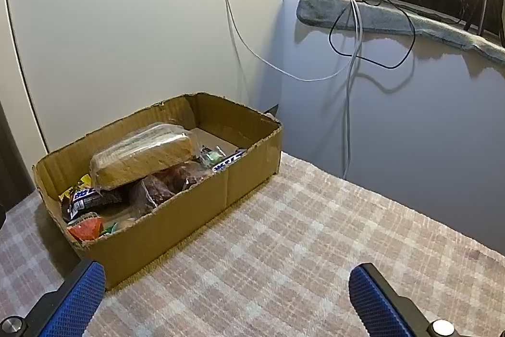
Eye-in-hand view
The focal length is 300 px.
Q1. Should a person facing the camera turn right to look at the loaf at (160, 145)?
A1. yes

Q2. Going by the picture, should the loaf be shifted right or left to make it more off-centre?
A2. left

